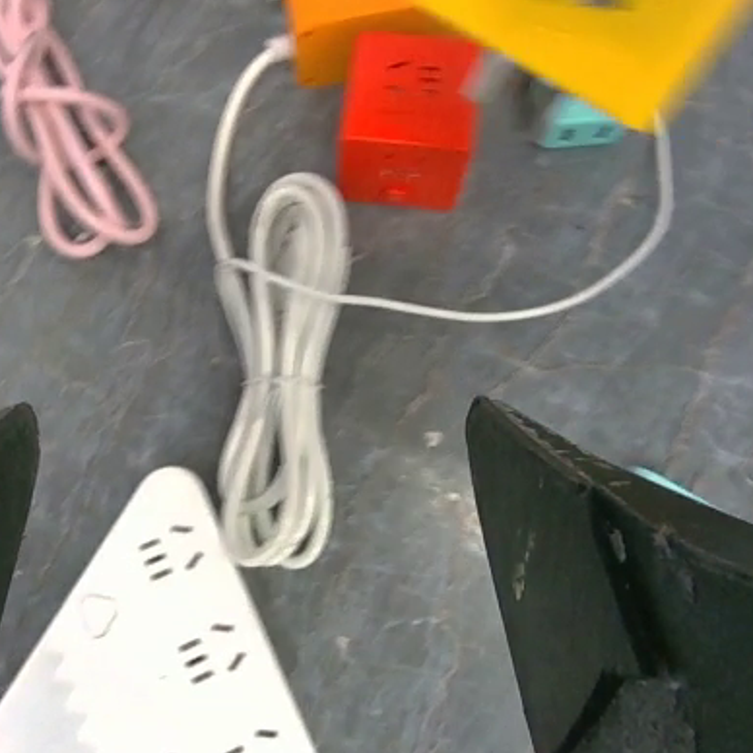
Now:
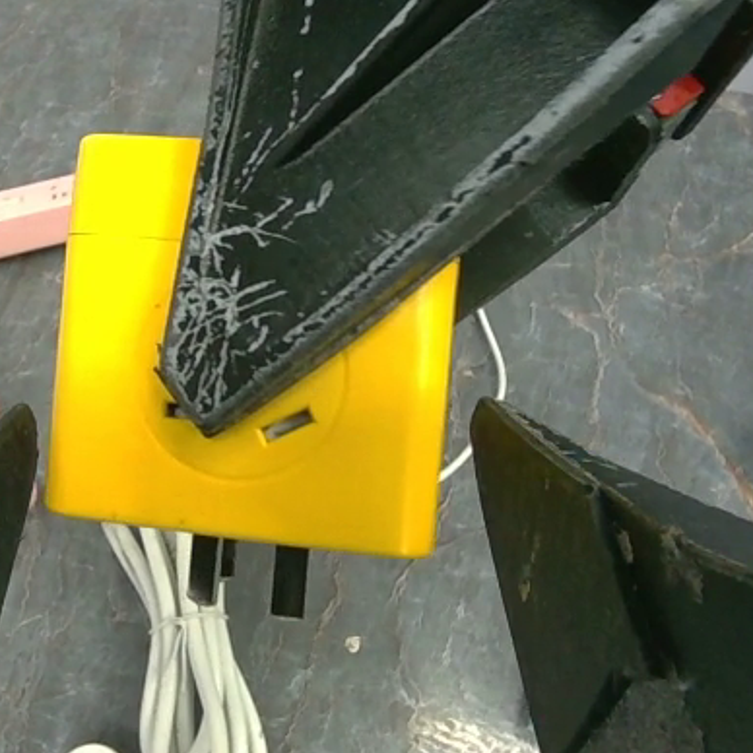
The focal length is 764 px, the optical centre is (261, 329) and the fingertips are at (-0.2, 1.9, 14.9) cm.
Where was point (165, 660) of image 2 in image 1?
[255, 412]
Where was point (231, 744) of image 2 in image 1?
[302, 497]
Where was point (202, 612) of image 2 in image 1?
[298, 377]
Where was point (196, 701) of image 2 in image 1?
[277, 451]
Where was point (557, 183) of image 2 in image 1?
out of view
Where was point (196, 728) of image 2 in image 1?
[273, 474]
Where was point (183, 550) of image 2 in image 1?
[293, 316]
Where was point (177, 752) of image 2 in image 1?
[252, 491]
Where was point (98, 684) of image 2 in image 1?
[187, 414]
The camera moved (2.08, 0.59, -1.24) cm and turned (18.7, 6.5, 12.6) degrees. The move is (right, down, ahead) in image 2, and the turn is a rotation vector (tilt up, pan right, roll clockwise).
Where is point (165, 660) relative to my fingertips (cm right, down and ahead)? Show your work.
In image 1: (255, 412)
Lens distortion: small
Corrected for the turn = (255, 412) rotated by (-18.7, -6.5, -12.6) degrees = (213, 693)
Parallax in x = 213 - 165 = 48 px
Pixels from centre = 213 - 261 = -48 px
Depth = (focal length · move right - pixels from centre · move ahead) / parallax = (764 · 2.08 - (-48) · (-1.24)) / 48 = (1589.12 - 59.52) / 48 = 1529.6 / 48 = 31.9 cm
Right of the camera ≈ -4.0 cm
Down from the camera ≈ 14.0 cm
From the fingertips = (right, down, depth) - fingertips = (-4.0, 14.0, 31.9) - (-0.2, 1.9, 14.9) = (-3.8, 12.1, 17.0) cm
Would the fingertips close on that exact spot? no
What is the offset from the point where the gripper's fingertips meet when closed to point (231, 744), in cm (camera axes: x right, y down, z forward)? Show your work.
In image 1: (302, 497)
Lens distortion: small
Corrected for the turn = (302, 497) rotated by (-18.7, -6.5, -12.6) degrees = (285, 781)
Parallax in x = 285 - 231 = 54 px
Pixels from centre = 285 - 261 = 24 px
Depth = (focal length · move right - pixels from centre · move ahead) / parallax = (764 · 2.08 - 24 · (-1.24)) / 54 = (1589.12 - (-29.76)) / 54 = 1618.88 / 54 = 30.0 cm
Right of the camera ≈ -1.2 cm
Down from the camera ≈ 16.5 cm
From the fingertips = (right, down, depth) - fingertips = (-1.2, 16.5, 30.0) - (-0.2, 1.9, 14.9) = (-1.0, 14.6, 15.1) cm
Would the fingertips close on that exact spot? no
